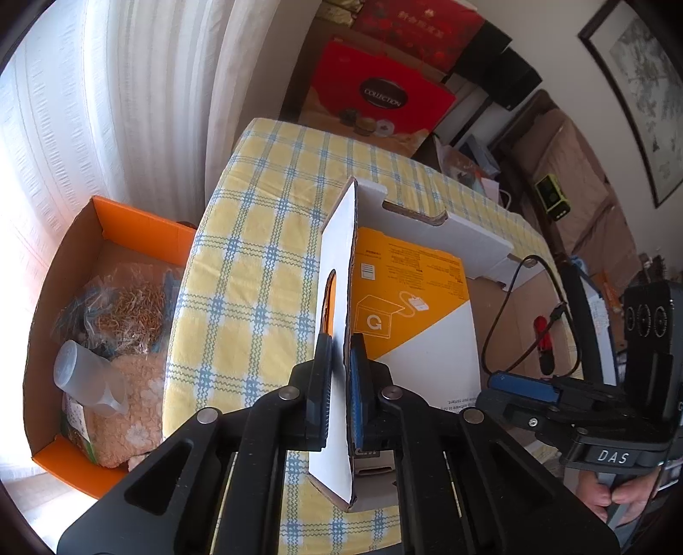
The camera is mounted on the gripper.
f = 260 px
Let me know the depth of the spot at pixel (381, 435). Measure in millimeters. Depth: 66 mm.
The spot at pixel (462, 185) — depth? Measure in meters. Close to 0.350 m.
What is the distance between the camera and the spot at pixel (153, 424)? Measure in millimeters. Roughly 198 mm.
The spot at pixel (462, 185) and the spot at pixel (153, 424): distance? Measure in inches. About 20.0 in apart.
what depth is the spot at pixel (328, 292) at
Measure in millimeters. Around 147 mm.
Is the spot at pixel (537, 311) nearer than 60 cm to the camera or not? Yep.
